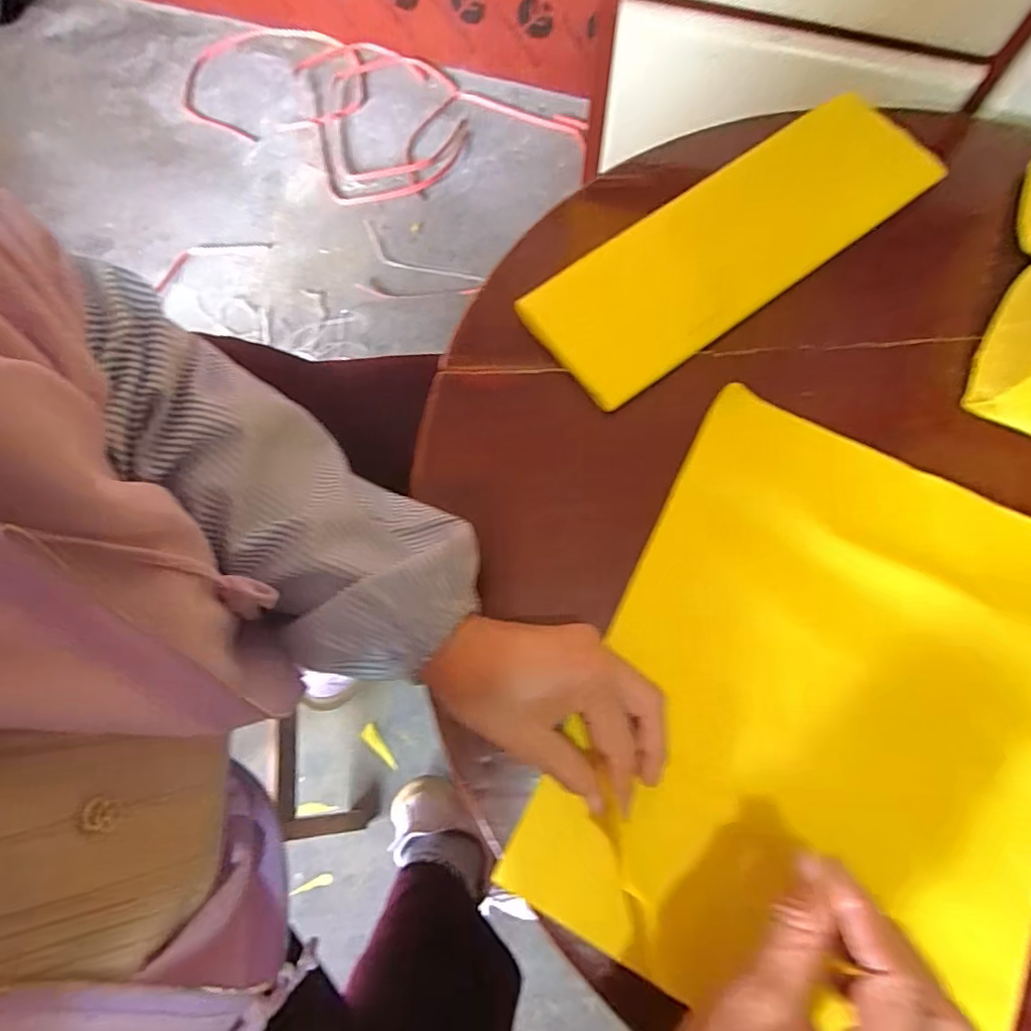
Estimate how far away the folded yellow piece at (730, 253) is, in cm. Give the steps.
Edges: (558, 363), (906, 130)
True size ≈ 32.4 cm
Apparent size = sqrt((906 - 558)^2 + (363 - 130)^2) = 419 px
Focal length ≈ 570 px
Distance = focal length * true size / apparent size = 570 * 32.4 / 419 = 44.1 cm
